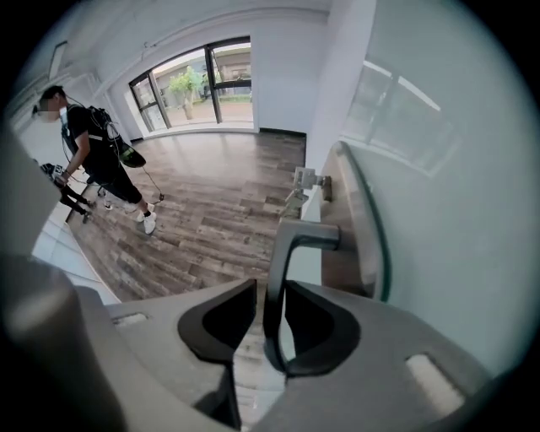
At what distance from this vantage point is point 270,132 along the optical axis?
2276mm

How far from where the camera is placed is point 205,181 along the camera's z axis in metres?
1.56

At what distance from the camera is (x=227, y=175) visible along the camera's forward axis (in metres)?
1.63

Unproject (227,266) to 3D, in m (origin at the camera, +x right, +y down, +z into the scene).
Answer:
(-0.403, 0.432, 1.060)

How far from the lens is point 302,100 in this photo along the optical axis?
1628 mm

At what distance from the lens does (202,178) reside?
159.4cm

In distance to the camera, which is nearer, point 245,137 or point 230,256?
point 230,256

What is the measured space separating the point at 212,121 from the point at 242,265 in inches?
125.99

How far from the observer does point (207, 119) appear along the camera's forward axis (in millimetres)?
2380

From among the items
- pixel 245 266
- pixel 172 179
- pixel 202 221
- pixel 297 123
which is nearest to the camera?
pixel 245 266

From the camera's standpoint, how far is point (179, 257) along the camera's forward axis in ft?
3.46

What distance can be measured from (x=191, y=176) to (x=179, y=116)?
95.92 inches

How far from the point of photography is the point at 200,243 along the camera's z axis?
1.15 metres

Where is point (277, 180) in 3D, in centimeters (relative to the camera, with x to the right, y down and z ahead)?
(5.6, -46.5, 158.7)

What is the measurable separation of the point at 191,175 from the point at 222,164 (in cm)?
47.2

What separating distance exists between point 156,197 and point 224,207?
111.7cm

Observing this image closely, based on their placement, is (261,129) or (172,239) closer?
(172,239)

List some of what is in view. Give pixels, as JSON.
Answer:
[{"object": "dark metal lever handle", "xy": [285, 252]}]
